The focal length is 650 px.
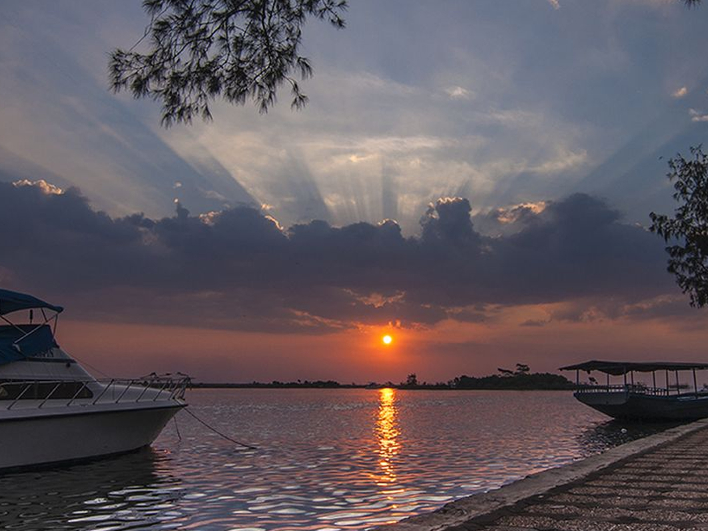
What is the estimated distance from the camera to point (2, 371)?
19898 millimetres

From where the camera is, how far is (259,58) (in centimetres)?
1030

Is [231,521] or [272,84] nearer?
[272,84]

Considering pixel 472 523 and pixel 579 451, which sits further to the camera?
pixel 579 451

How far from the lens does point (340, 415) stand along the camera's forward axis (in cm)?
7190

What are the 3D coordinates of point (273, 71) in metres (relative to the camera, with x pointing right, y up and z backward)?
(-1.27, 3.06, -10.40)

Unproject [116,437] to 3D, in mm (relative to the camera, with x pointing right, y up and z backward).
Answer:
(-7905, -5731, -22244)

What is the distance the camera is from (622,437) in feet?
116

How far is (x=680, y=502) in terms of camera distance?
8.05m

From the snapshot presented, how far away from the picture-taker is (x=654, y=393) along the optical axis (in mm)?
49706

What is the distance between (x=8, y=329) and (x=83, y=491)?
7377mm

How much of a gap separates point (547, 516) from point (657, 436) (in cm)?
1353

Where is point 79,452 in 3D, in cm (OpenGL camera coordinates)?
(-841, -575, -2049)

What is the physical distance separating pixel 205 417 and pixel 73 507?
52.0 m

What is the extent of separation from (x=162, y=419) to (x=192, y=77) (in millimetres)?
17766

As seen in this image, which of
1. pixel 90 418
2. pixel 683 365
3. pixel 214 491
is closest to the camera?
pixel 214 491

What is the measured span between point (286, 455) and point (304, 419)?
36.0m

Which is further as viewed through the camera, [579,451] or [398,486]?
[579,451]

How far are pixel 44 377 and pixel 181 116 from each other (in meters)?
14.0

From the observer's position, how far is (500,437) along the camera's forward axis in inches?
1436

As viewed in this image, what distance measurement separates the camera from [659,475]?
10702 millimetres

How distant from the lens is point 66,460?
2001cm

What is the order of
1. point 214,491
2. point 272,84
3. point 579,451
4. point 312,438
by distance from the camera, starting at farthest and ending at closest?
point 312,438, point 579,451, point 214,491, point 272,84
